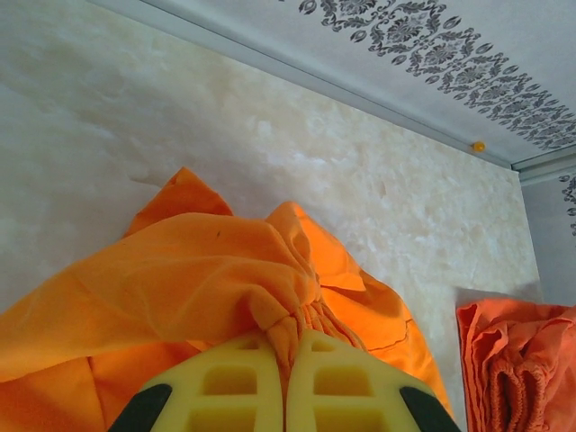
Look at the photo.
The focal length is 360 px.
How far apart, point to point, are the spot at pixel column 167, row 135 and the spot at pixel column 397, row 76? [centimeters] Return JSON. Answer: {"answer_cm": 26.2}
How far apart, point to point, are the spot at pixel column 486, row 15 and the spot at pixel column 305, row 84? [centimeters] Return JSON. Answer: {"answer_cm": 16.4}
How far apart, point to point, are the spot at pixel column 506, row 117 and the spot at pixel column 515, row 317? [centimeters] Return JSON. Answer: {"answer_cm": 26.6}
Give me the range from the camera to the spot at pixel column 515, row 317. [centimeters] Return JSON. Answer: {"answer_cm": 45.7}
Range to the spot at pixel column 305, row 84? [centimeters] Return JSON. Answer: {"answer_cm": 33.3}
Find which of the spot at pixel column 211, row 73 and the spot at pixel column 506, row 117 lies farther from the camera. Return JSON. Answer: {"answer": "spot at pixel column 506, row 117"}
